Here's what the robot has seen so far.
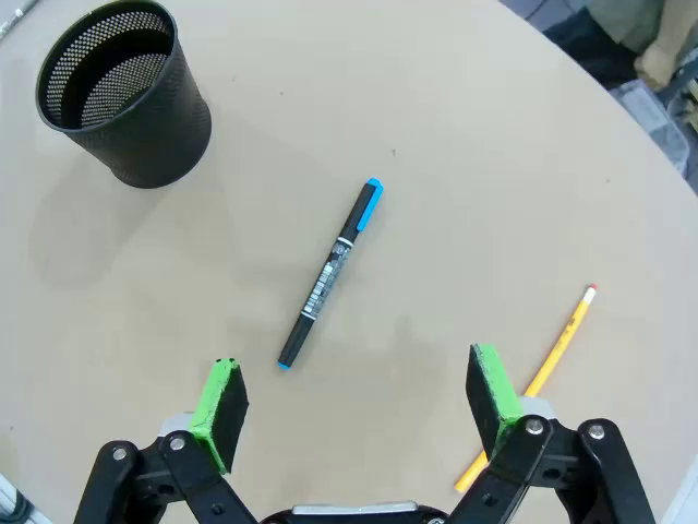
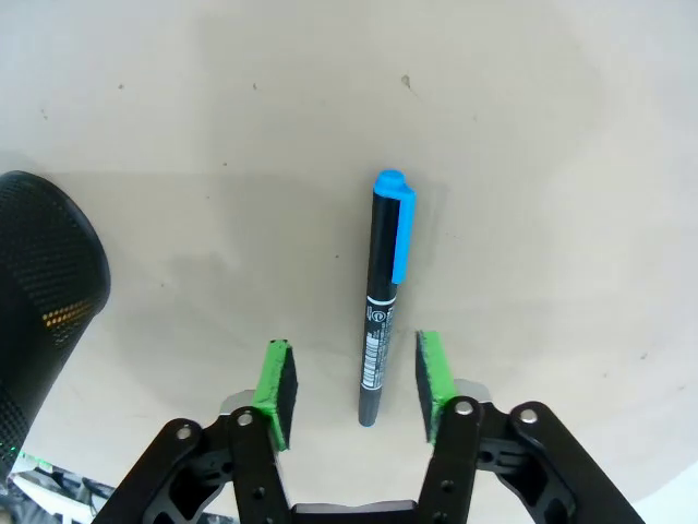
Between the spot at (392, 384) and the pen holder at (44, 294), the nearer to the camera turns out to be the pen holder at (44, 294).
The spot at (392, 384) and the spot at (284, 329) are 60 mm apart.
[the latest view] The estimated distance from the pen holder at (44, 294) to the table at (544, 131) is 173 mm.
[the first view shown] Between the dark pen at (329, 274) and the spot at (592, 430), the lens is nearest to the spot at (592, 430).
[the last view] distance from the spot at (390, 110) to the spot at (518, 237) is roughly 65 mm
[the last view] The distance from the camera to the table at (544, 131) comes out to 109 mm.
